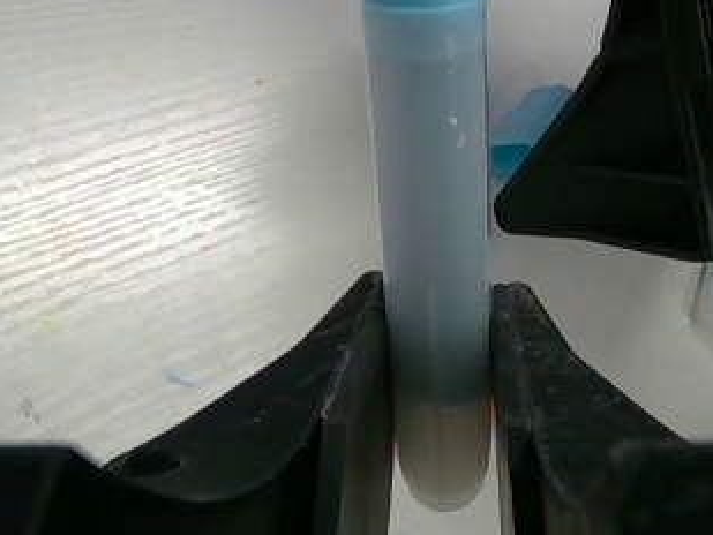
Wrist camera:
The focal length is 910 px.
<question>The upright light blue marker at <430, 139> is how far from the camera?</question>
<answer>0.103 meters</answer>
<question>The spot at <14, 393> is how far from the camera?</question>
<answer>0.228 meters</answer>
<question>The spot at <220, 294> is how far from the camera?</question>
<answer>0.259 meters</answer>
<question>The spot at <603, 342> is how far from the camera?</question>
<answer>0.317 meters</answer>
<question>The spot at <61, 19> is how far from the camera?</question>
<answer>0.266 meters</answer>
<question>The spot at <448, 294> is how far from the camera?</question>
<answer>0.115 meters</answer>
